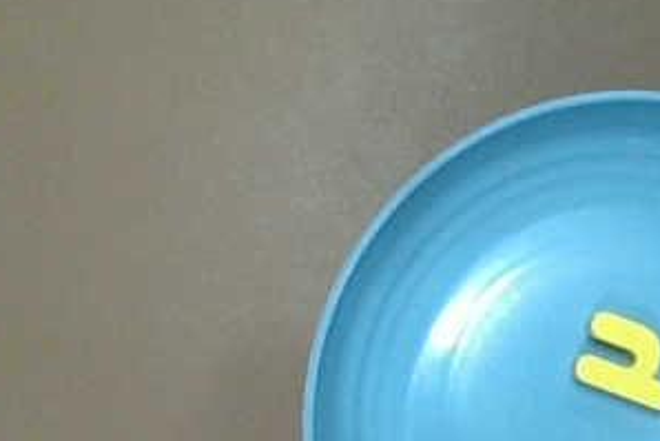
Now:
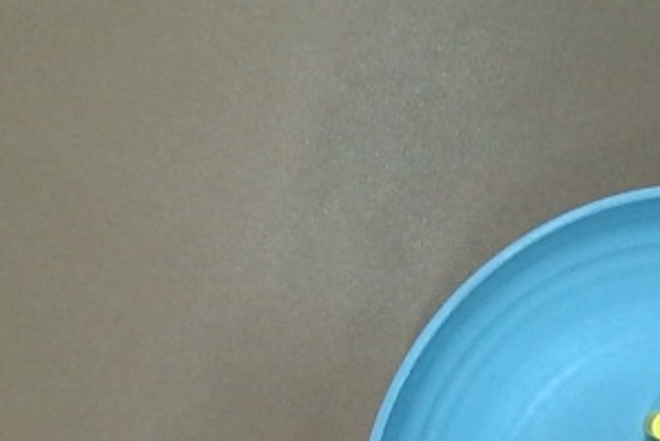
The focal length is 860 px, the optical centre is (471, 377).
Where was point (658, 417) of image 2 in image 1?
[599, 317]
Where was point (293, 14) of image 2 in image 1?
out of view
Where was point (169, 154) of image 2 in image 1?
[138, 58]
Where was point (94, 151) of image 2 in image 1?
[66, 54]
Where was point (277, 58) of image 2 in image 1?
out of view
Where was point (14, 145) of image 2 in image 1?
out of view
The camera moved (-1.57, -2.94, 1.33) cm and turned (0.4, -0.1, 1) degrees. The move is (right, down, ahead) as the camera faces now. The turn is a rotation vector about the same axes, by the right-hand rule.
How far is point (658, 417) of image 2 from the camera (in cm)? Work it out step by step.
Same point in image 1: (599, 317)
Lens distortion: small
Corrected for the turn = (599, 317) rotated by (-0.4, 0.1, -1) degrees = (599, 321)
Parallax in y = 321 - 417 = -96 px
Pixels from centre = 321 - 377 = -56 px
Depth = (focal length · move down - pixels from centre · move ahead) / parallax = (860 · (-2.94) - (-56) · 1.33) / (-96) = (-2528.4 - (-74.48)) / (-96) = -2453.92 / (-96) = 25.6 cm
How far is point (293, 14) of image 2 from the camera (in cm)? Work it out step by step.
Same point in image 1: out of view, so can't triangulate
Depth by eye ≈ 25.3 cm
